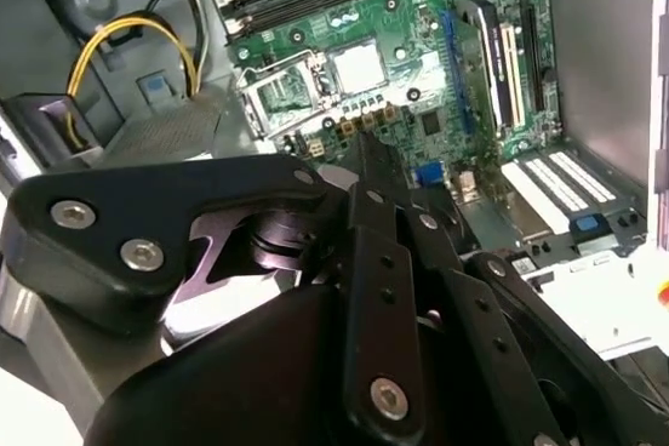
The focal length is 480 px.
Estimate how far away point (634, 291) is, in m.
0.542
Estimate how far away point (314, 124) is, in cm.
40.2
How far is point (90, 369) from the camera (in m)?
0.067
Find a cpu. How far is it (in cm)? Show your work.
Location: (356, 64)
Opposite edges: (352, 47), (366, 90)
Apparent size = √((366 - 352)² + (90 - 47)²) = 45 px
Real size ≈ 3.5 cm
Distance from the camera = focal length · real size / apparent size = 480 · 3.5 / 45 = 37.3 cm
